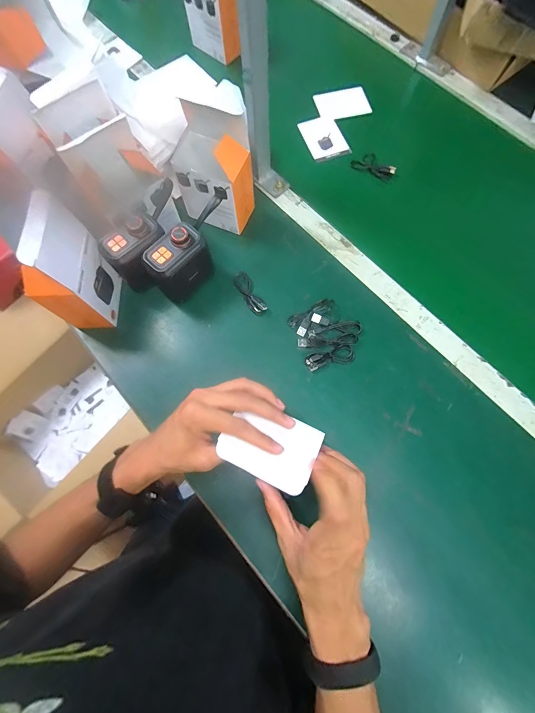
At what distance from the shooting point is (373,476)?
17.23 inches

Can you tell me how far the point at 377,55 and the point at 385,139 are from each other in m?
0.155

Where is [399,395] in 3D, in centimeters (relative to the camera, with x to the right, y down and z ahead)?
(18.9, 5.6, 46.6)

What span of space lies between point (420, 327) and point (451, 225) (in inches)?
16.55

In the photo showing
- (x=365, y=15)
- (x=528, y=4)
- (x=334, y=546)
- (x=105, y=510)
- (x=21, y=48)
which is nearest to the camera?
(x=334, y=546)

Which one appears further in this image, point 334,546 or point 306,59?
point 306,59

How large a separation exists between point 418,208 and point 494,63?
10.39 inches

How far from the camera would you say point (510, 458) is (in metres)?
0.444

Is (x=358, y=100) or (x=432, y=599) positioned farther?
(x=358, y=100)

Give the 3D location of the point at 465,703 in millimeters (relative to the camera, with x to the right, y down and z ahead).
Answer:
(226, 396, 371)

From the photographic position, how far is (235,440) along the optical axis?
0.324 meters

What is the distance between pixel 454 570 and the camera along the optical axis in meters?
0.412

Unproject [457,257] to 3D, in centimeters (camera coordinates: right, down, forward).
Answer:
(46.2, -24.0, 78.8)

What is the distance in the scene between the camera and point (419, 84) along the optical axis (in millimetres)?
676

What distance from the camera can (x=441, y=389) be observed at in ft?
1.537

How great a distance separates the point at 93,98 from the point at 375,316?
0.494 meters

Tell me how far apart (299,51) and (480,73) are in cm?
38.6

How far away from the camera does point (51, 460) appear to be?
41.85 inches

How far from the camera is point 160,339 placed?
49.8 centimetres

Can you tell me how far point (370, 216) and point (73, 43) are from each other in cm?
66.6

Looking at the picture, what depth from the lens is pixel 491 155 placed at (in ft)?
2.165

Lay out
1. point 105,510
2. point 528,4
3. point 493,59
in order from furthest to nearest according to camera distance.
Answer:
point 493,59 → point 528,4 → point 105,510

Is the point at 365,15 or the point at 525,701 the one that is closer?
the point at 525,701
